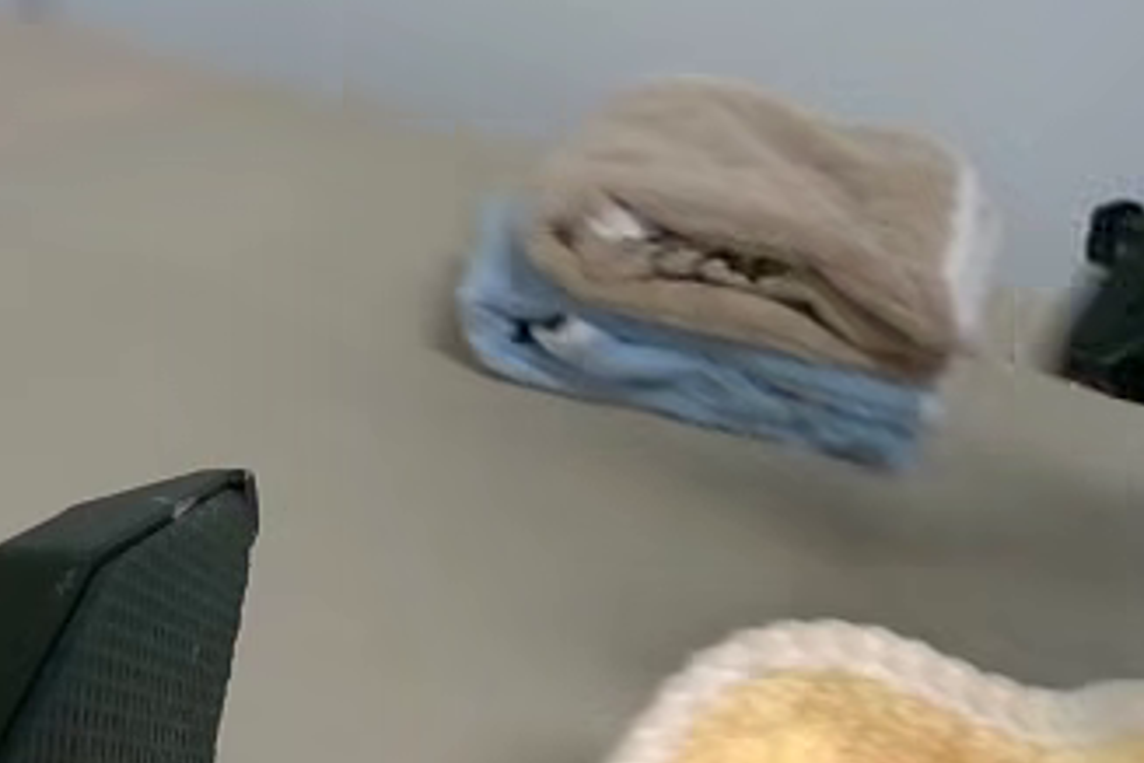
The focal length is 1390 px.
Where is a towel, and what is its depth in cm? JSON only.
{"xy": [711, 208], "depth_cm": 43.1}
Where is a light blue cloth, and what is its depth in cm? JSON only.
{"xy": [533, 330], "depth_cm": 46.3}
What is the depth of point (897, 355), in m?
0.43
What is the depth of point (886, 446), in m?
0.45
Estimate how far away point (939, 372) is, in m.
0.44
